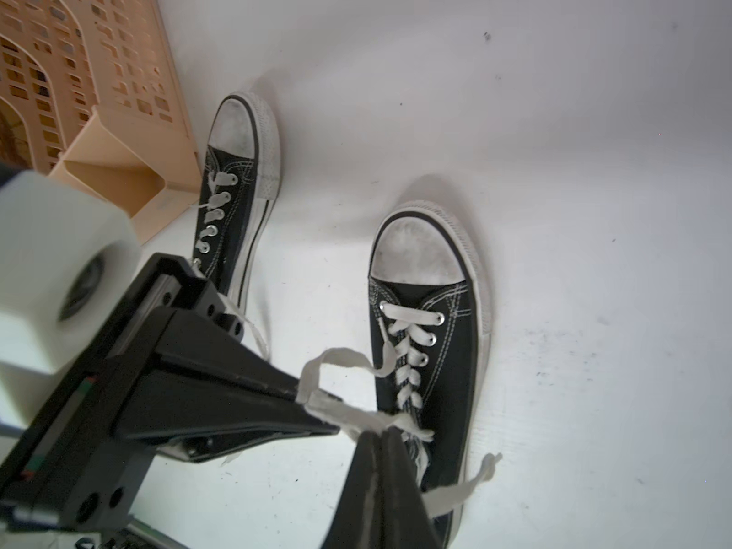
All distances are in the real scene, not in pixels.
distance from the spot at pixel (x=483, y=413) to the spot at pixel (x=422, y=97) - 9.2 inches
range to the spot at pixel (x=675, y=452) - 7.2 inches
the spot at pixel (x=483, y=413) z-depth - 9.2 inches
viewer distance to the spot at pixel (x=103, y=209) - 3.5 inches
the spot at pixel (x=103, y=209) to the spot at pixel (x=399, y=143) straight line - 8.2 inches
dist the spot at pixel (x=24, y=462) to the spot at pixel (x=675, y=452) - 12.2 inches
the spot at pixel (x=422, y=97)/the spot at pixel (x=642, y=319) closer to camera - the spot at pixel (x=642, y=319)
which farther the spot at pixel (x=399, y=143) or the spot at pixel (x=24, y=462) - the spot at pixel (x=399, y=143)
